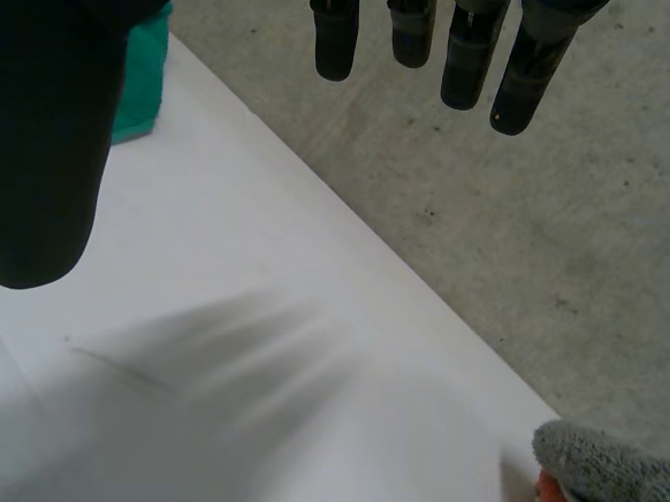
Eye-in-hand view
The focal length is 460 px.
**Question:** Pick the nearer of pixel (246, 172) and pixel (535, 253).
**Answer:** Pixel (246, 172) is closer to the camera.

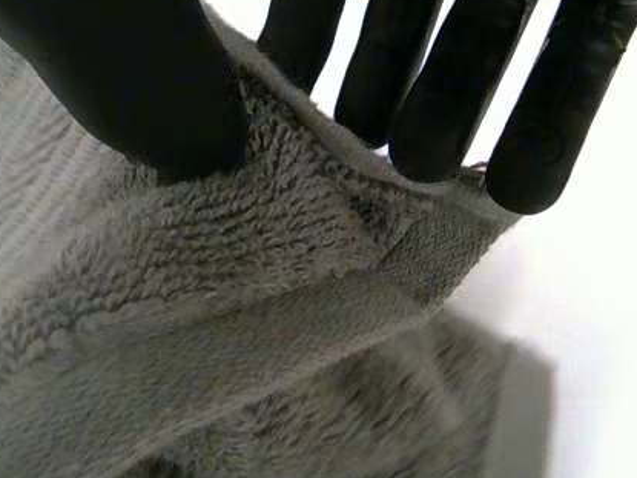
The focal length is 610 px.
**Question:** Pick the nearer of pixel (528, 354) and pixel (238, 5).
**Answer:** Pixel (528, 354) is closer to the camera.

